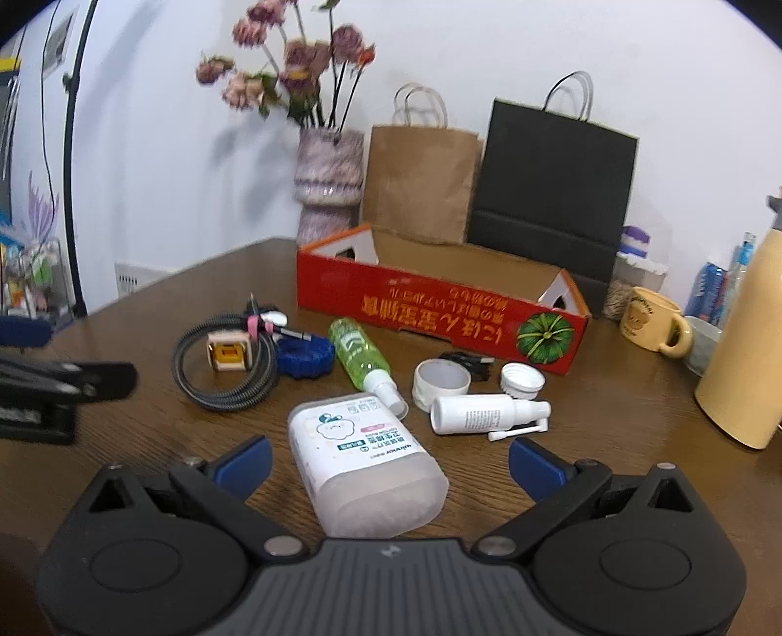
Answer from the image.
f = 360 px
Query: How much distance separates the camera from the black paper bag at (553,196), in cm? Leave out the unit.
Result: 51.2
Query: Need the closer of the brown paper bag at (421,181) and the yellow bear mug to the camera.
Result: yellow bear mug
Query: Could you tell me the width of the blue screw cap at (306,360), in cm? Leave out the unit.
Result: 4.9
Query: Is the small cream charger block or is the red cardboard box the farther one from the camera?
Result: red cardboard box
Query: whats closer to the camera the green spray bottle at (359,355) or the white spray bottle at (482,414)
Result: white spray bottle
Query: If you measured straight from the blue screw cap at (306,360) to the brown paper bag at (421,181) with a ruler, what would you get, in cm? Leave out the unit.
Result: 46.2
